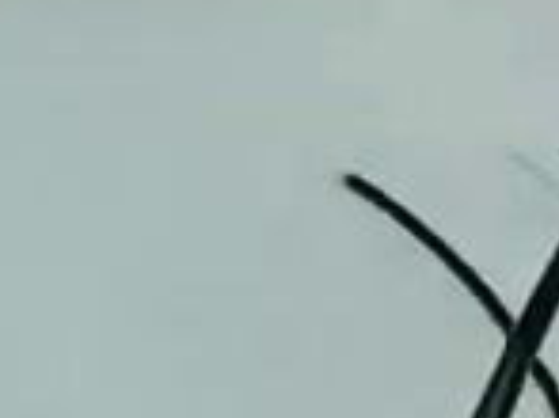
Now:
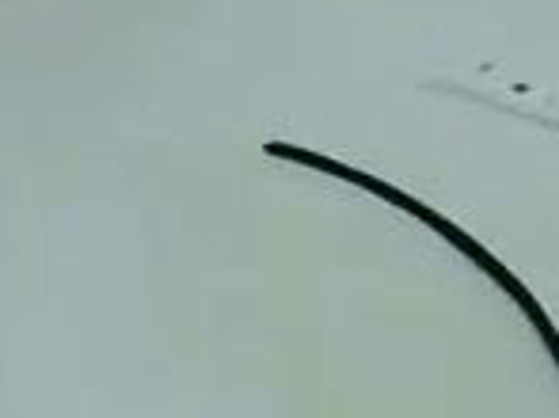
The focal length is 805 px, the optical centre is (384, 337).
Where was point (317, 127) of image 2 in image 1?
[397, 169]
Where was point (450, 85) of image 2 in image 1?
[524, 160]
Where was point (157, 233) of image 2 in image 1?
[221, 233]
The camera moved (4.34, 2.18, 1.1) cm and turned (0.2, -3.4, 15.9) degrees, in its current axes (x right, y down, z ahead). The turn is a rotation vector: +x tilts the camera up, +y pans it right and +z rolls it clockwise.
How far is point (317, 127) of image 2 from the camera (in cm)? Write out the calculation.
Match in image 1: (397, 169)
Lens distortion: too large to triangulate
Depth: about 45.1 cm
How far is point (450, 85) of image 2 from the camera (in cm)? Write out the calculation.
Match in image 1: (524, 160)
Lens distortion: too large to triangulate
Depth: about 48.4 cm
